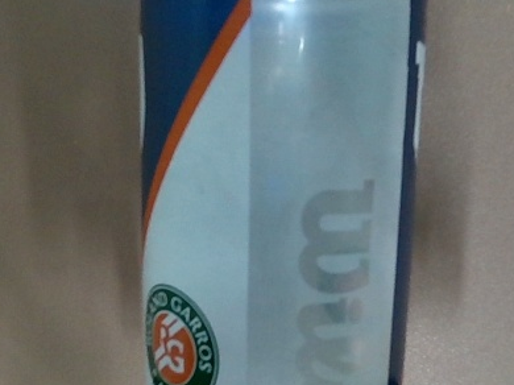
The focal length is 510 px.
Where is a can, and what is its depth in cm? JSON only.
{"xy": [282, 11], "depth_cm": 10.3}
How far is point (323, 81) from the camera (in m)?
0.11
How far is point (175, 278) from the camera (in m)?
0.12
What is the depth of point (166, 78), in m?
0.11
